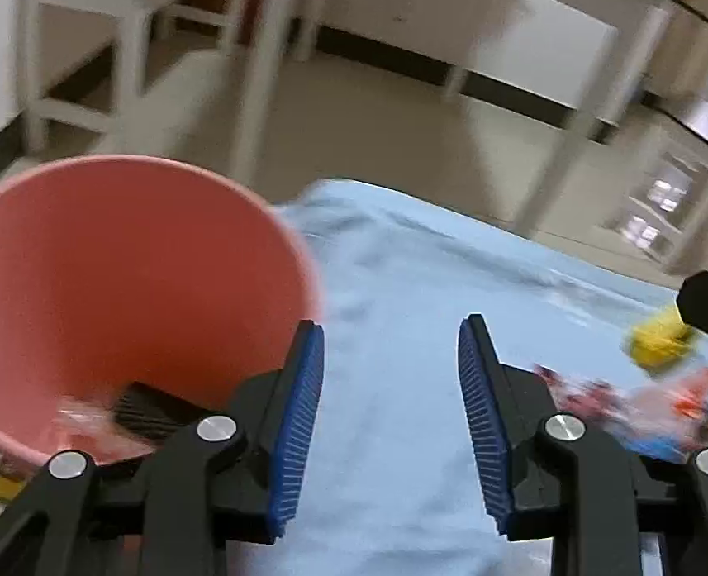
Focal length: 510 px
Quick one: depth of the spot at pixel (550, 103) (centimeters)?
199.5 cm

From where the camera is, is the spot at pixel (532, 16) the more distant one compared to the spot at pixel (104, 426)? Return a boolean.
True

How far does the spot at pixel (550, 466) lie from the point of view of this shot (centimeters)?
7.8 cm

How far from the camera would you say the spot at pixel (406, 344) is (centimeters)?
32.0 cm

How far away from the viewer does the spot at pixel (583, 203) sit (centimeters)?
163.7 cm

